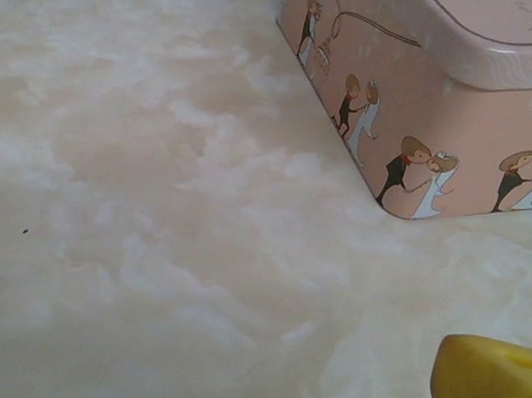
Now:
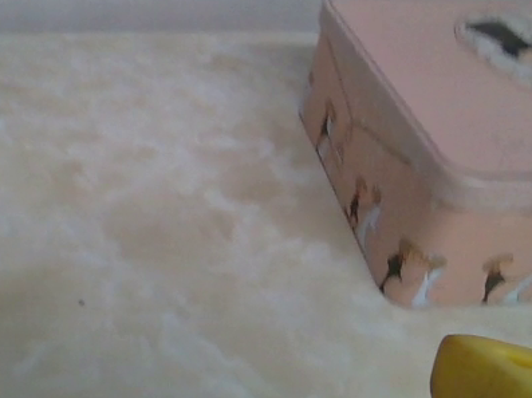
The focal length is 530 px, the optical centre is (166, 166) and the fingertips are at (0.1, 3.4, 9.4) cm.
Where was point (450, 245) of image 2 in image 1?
[465, 140]
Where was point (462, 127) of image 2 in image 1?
out of view
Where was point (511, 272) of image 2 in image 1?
[528, 174]
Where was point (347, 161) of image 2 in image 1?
[335, 60]
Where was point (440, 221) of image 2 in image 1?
[454, 110]
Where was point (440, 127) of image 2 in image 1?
out of view
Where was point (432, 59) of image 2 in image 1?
out of view
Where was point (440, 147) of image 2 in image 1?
[455, 16]
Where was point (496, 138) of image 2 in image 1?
[520, 6]
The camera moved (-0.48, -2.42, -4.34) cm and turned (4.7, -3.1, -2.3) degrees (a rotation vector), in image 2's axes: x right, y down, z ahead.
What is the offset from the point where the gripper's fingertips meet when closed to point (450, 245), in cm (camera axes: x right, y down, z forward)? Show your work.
Match in image 1: (465, 140)
Lens distortion: small
Without the rotation = (465, 140) rotated by (-4.7, 3.1, 2.3) degrees = (504, 196)
Parallax in x = 504 - 450 = 54 px
Pixels from centre = 504 - 166 = 338 px
Depth = (focal length * move right - pixels from centre * move ahead) / parallax = (530 * (-0.48) - 338 * (-4.34)) / 54 = (-254.4 - (-1466.92)) / 54 = 1212.52 / 54 = 22.5 cm
Right of the camera: about 12.2 cm
Down from the camera: about 3.4 cm
Offset = (right, down, depth) - fingertips = (12.2, 3.4, 22.5) - (0.1, 3.4, 9.4) = (12.1, 0.0, 13.1) cm
Would closing now pinch that exact spot? no
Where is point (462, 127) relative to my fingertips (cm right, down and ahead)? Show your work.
Match in image 1: out of view, so can't triangulate
Depth by eye: about 22.8 cm
Right of the camera: about 12.9 cm
Down from the camera: about -1.7 cm
Offset = (right, down, depth) - fingertips = (12.9, -1.7, 22.8) - (0.1, 3.4, 9.4) = (12.8, -5.1, 13.4) cm
Would closing now pinch that exact spot? no
